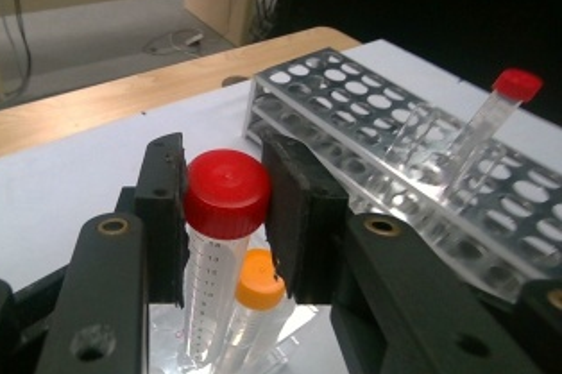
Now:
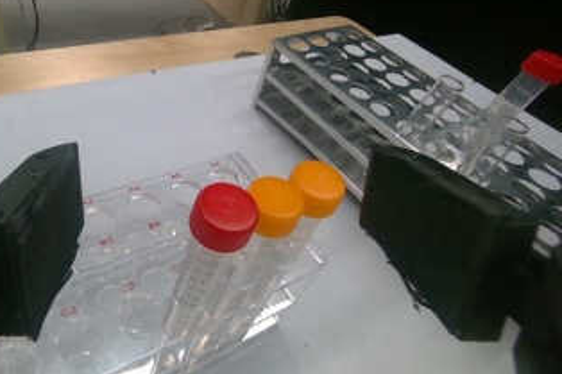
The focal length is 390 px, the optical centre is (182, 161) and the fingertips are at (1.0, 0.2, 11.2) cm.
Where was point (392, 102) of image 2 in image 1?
[375, 127]
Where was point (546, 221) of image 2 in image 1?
[535, 237]
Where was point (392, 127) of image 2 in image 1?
[377, 154]
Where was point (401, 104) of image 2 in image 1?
[384, 128]
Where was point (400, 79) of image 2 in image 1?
[381, 101]
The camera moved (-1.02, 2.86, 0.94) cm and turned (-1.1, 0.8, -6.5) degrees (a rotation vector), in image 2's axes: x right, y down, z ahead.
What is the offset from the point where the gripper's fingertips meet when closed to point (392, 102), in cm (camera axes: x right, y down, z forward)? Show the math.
Same point in image 1: (375, 127)
Lens distortion: small
With the camera's turn undone = (375, 127) rotated by (1.1, -0.8, 6.5) degrees = (372, 141)
Parallax in y = 141 - 102 = 39 px
Pixels from centre = 141 - 161 = -20 px
Depth = (focal length * move down - pixels from centre * move ahead) / parallax = (390 * 2.86 - (-20) * 0.94) / 39 = (1115.4 - (-18.8)) / 39 = 1134.2 / 39 = 29.1 cm
Right of the camera ≈ 15.8 cm
Down from the camera ≈ -4.4 cm
From the fingertips = (right, down, depth) - fingertips = (15.8, -4.4, 29.1) - (1.0, 0.2, 11.2) = (14.8, -4.6, 17.9) cm
Between the fingers? no
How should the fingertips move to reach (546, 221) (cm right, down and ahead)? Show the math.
Same point in image 1: (535, 237)
Lens distortion: small
With the camera's turn undone = (535, 237) rotated by (1.1, -0.8, 6.5) degrees = (513, 267)
Parallax in y = 267 - 221 = 46 px
Pixels from centre = 267 - 161 = 106 px
Depth = (focal length * move down - pixels from centre * move ahead) / parallax = (390 * 2.86 - 106 * 0.94) / 46 = (1115.4 - 99.64) / 46 = 1015.76 / 46 = 22.1 cm
Right of the camera ≈ 20.9 cm
Down from the camera ≈ 3.4 cm
From the fingertips = (right, down, depth) - fingertips = (20.9, 3.4, 22.1) - (1.0, 0.2, 11.2) = (19.9, 3.2, 10.9) cm
Between the fingers? no
